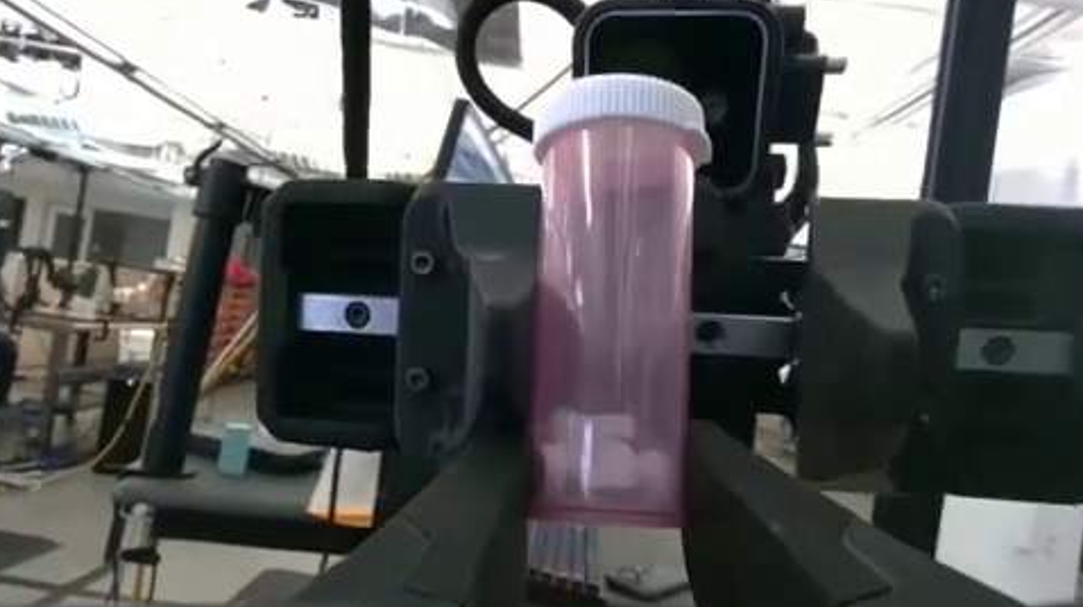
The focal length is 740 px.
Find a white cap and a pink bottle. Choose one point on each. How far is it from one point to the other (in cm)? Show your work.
White cap: pixel (633, 96), depth ≈ 10.4 cm
Pink bottle: pixel (624, 146), depth ≈ 10.4 cm
Gap across the image ≈ 0.7 cm
Depth gap = 10.4 − 10.4 = 0.0 cm
Total distance = √(gap across the image² + depth gap²) = √(0.7² + 0.0²) = 0.7 cm
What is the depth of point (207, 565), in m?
3.002
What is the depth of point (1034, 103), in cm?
350.0
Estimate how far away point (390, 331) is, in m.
0.171
